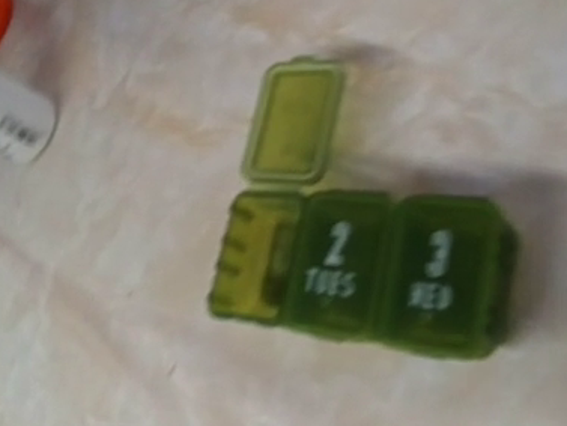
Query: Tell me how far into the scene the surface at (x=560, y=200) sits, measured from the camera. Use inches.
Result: 7.8 inches
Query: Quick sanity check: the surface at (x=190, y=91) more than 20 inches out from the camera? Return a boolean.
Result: false
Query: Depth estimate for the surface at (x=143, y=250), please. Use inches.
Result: 11.1 inches
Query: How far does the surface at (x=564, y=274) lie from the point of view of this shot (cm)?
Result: 19.2 centimetres
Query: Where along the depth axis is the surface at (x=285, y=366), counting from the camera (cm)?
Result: 23.2 centimetres
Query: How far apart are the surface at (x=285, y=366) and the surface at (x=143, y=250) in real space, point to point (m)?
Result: 0.079 metres
